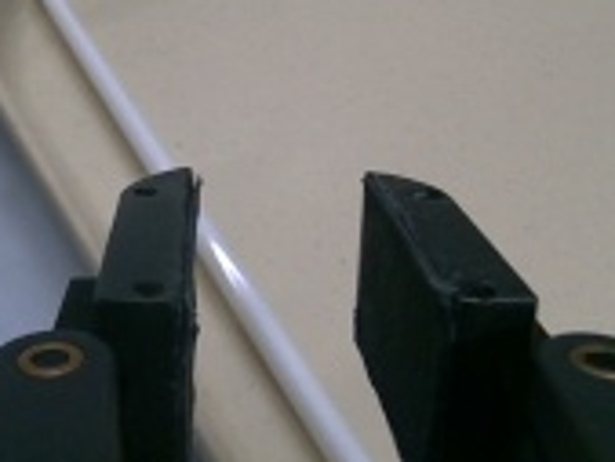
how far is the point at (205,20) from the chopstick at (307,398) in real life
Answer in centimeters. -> 8.7 cm
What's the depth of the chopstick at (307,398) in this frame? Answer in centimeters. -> 14.3 cm
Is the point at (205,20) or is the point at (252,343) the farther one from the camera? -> The point at (205,20)
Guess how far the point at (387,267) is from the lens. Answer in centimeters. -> 9.1 cm
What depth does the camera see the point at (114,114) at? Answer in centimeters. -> 15.3 cm
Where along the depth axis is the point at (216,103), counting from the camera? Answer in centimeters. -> 16.6 cm
